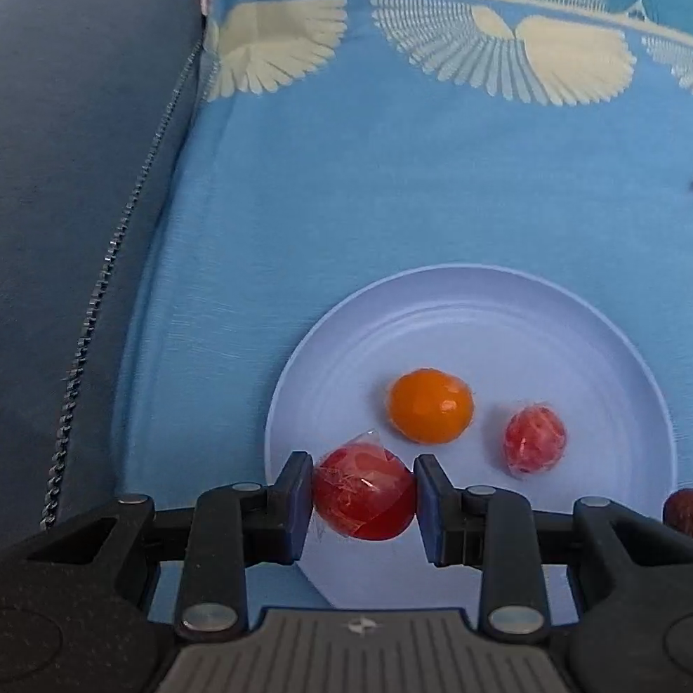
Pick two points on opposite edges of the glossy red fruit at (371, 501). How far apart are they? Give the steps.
Actual size ~ 3.0 cm
Edges: (329, 454), (400, 534)
Size in pixels = sqrt((400 - 329)**2 + (534 - 454)**2) = 107 px
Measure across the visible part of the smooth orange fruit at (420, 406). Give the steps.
Actual size ~ 4.2 cm
Edges: (386, 406), (474, 406)
Size in pixels = 474 - 386 = 88 px
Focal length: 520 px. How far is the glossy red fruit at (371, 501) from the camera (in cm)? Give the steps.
Distance from the camera = focal length * actual size / size in pixels = 520 * 3.0 / 107 = 14.6 cm
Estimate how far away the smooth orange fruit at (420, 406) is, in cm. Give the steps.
Distance from the camera = focal length * actual size / size in pixels = 520 * 4.2 / 88 = 24.8 cm
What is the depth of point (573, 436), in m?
0.252
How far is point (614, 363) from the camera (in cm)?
26.2
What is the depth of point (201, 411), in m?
0.256
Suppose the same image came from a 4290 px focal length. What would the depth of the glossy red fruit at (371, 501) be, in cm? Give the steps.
Distance from the camera = focal length * actual size / size in pixels = 4290 * 3.0 / 107 = 120.3 cm
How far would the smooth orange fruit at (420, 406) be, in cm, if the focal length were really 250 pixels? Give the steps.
Distance from the camera = focal length * actual size / size in pixels = 250 * 4.2 / 88 = 11.9 cm
